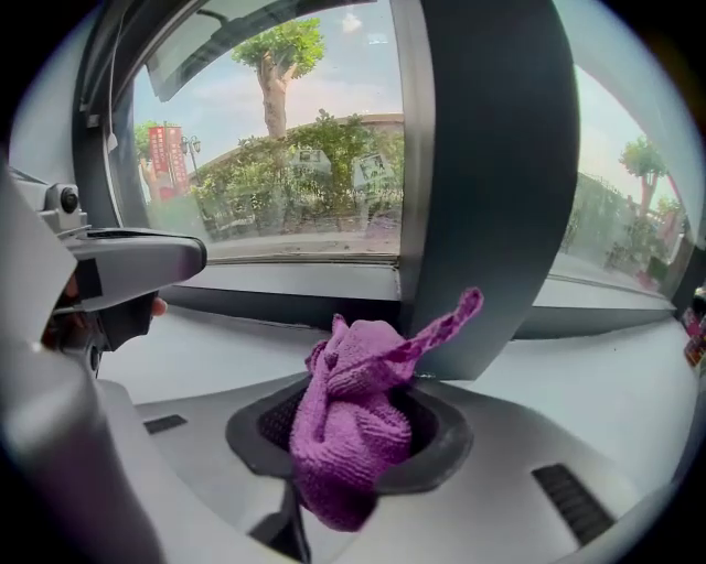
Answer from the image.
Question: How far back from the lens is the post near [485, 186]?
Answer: roughly 48 mm

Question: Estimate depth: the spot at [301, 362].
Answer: roughly 151 mm

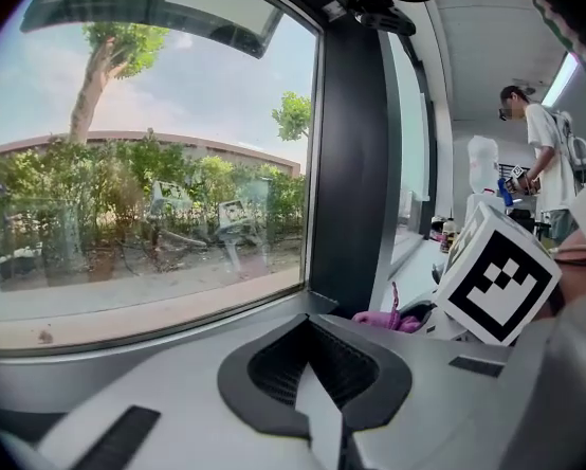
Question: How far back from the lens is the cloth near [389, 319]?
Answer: roughly 149 mm

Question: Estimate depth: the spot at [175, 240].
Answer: roughly 160 mm

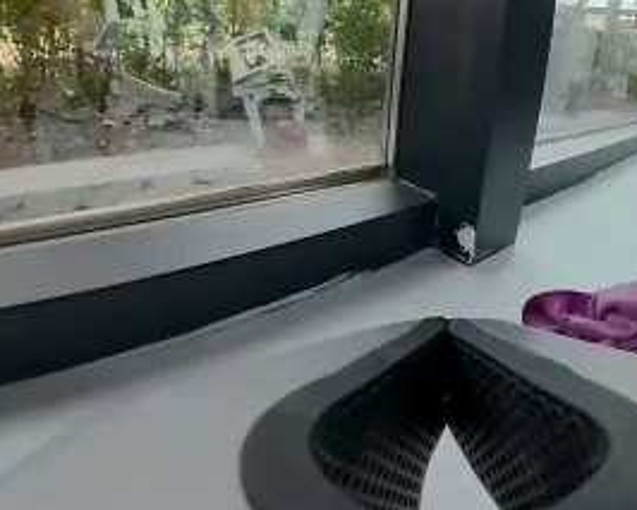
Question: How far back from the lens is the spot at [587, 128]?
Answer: roughly 580 mm

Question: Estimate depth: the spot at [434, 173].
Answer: roughly 306 mm

